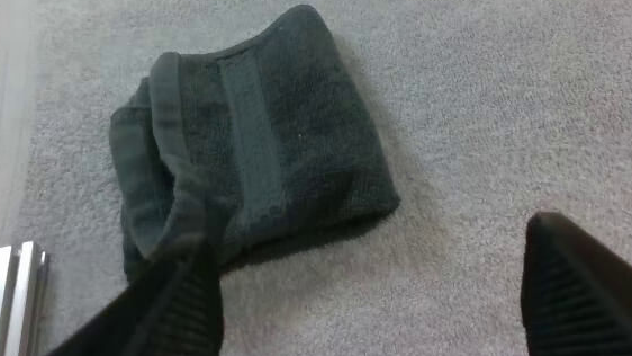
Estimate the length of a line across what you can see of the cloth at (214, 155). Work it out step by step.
Actual span ≈ 13.6 cm
Edges: (122, 189), (363, 103)
Span in pixels = √((363 - 122)² + (189 - 103)²) = 256 px
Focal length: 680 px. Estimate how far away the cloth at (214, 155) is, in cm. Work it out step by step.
Distance = focal length · actual span / span in pixels = 680 · 13.6 / 256 = 36.1 cm
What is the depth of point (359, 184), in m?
0.349
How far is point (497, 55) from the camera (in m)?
0.416
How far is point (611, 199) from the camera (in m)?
0.340
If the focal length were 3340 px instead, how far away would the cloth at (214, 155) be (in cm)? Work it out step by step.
Distance = focal length · actual span / span in pixels = 3340 · 13.6 / 256 = 177.4 cm
